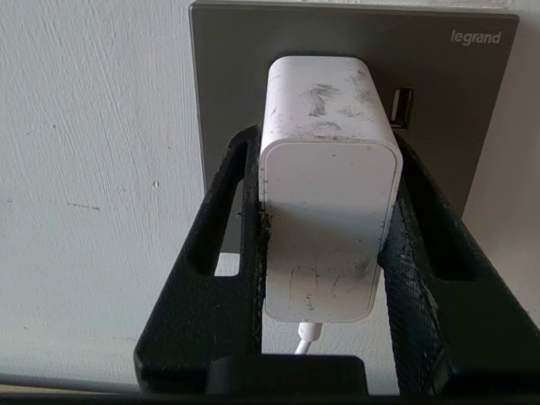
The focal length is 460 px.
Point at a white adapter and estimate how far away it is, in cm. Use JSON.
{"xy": [329, 147], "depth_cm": 9.2}
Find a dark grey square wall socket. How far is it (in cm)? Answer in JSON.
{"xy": [433, 52], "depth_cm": 12.8}
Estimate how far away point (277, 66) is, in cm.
12.5
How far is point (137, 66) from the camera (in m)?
0.146
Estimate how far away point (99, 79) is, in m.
0.149
